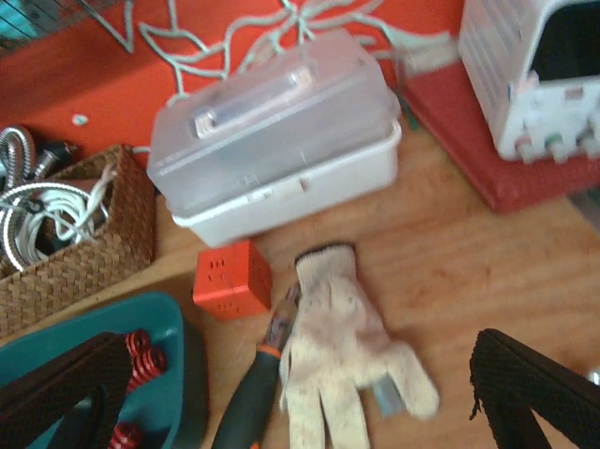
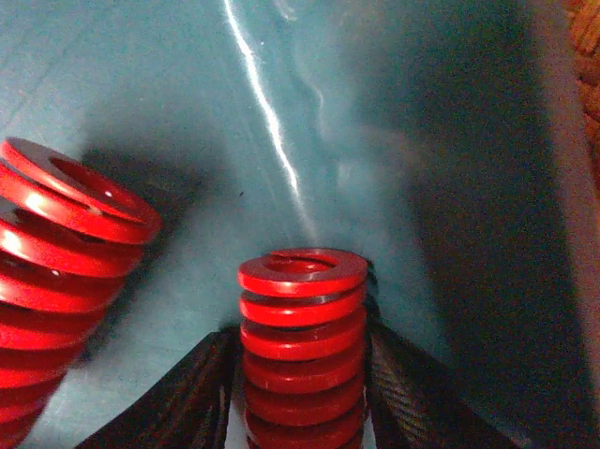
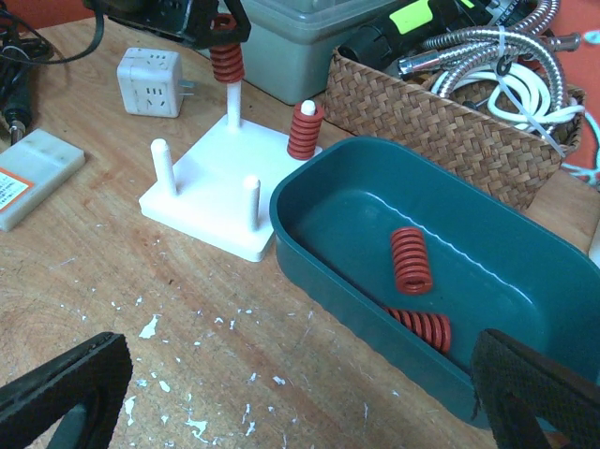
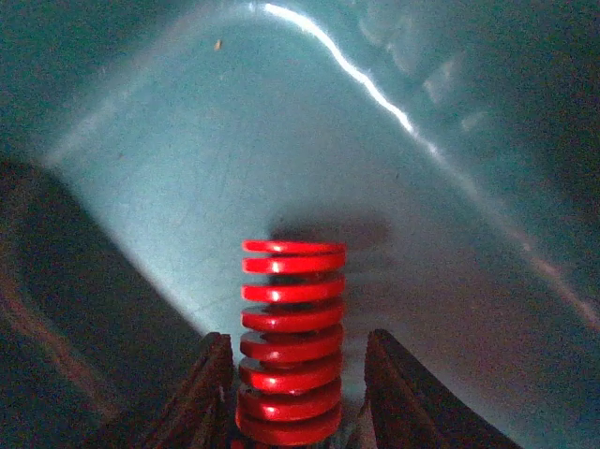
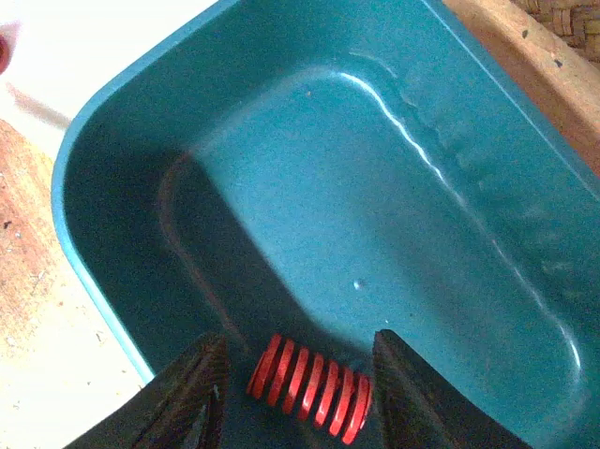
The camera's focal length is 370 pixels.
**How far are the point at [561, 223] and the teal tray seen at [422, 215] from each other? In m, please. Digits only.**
0.060

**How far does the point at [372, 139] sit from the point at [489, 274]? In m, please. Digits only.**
0.089

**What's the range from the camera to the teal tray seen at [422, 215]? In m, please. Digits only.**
0.184

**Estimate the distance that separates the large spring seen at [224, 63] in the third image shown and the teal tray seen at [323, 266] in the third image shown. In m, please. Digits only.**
0.210

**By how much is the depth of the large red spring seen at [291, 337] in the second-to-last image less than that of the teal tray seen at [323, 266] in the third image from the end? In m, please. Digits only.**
0.147

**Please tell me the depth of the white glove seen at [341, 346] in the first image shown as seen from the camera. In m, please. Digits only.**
0.301

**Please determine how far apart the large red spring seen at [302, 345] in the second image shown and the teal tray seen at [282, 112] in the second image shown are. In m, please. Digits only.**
0.053

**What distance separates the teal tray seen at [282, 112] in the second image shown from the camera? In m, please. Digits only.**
0.087

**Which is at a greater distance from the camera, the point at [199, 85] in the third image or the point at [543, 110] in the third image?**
point at [199, 85] in the third image

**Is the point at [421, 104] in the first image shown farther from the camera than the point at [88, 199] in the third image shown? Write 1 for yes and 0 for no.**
1

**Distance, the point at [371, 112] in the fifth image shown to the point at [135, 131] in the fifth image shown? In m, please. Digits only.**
0.115

